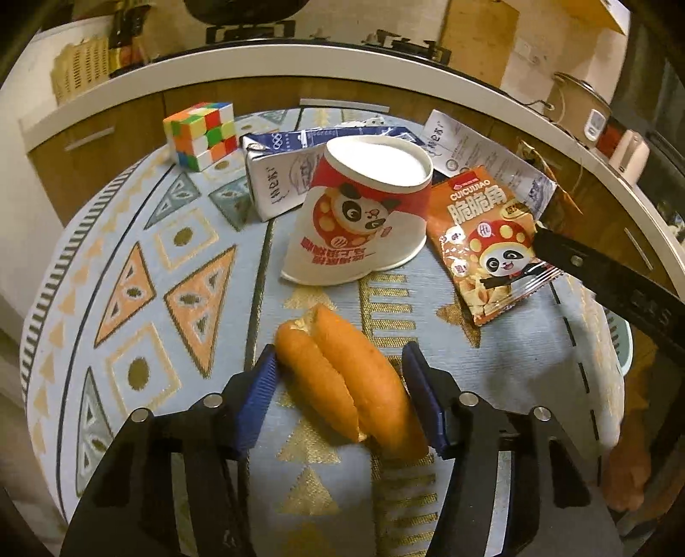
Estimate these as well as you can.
how far apart the orange split bun near column 347, row 377 and the colour cube near column 201, row 135
Give it in millimetres. Just the number.
238

Depth estimate for the orange snack bag near column 488, row 240, please. Give it in millimetres. Just the number.
168

How much further away from here is the round table near column 129, row 274 than the tipped red-and-white paper cup near column 364, row 219 in millimetres? Just the number.
30

I'm trying to figure out if the spot at pixel column 371, row 109 or the orange split bun near column 347, row 377 is closer to the camera. Which?
orange split bun near column 347, row 377

Say the depth of the milk carton near column 278, row 180. Give it in millimetres. Just the number.
162

Between the colour cube near column 201, row 135 and the spot at pixel column 388, row 243, which is further from where the shot was taken?
colour cube near column 201, row 135

